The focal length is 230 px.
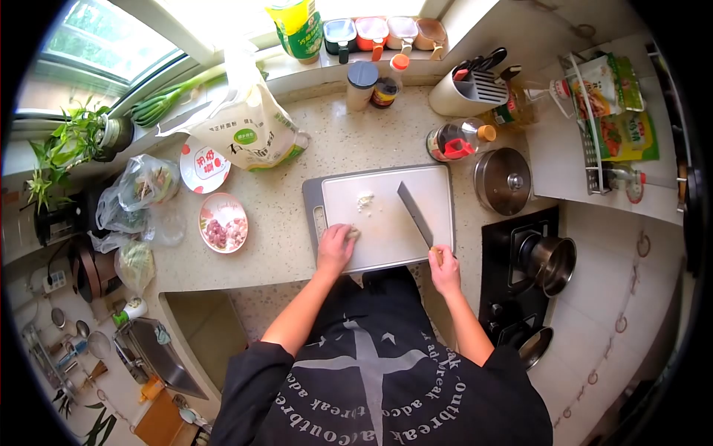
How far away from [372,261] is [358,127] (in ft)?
1.273

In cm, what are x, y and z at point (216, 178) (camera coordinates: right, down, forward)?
(-40.4, -11.9, 60.2)

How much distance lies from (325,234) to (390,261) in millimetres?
211

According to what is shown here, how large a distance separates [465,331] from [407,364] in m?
0.210

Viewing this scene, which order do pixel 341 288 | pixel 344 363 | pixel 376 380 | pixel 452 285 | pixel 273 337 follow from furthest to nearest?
pixel 341 288 → pixel 452 285 → pixel 273 337 → pixel 344 363 → pixel 376 380

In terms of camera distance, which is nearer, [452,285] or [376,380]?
[376,380]

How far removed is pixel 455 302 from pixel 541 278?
37.0cm

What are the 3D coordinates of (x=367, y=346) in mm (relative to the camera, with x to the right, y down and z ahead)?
(31, 227, 359)

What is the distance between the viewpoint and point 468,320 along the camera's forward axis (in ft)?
1.426

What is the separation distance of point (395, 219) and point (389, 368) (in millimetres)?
426

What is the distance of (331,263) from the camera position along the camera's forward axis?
1.806ft

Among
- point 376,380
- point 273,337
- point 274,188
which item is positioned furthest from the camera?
point 274,188

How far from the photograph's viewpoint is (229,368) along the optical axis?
303mm

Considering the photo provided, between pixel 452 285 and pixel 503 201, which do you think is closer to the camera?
pixel 452 285

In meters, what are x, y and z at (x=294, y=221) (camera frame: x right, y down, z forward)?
(-0.161, 0.010, 0.646)

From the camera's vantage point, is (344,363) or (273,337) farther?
(273,337)

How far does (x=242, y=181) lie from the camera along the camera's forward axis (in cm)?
62.7

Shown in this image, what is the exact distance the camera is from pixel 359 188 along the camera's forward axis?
2.041ft

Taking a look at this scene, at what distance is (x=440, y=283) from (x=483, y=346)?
0.192 m

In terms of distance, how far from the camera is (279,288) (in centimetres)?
150.4

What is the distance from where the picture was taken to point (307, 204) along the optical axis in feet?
2.051

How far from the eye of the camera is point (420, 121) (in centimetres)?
61.3

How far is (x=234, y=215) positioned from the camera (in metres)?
0.633
